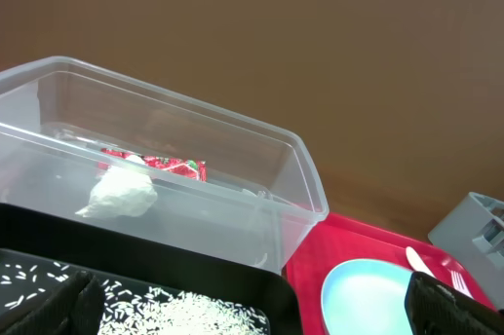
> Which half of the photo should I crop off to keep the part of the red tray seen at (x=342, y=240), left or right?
left
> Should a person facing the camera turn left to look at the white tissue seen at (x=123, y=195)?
no
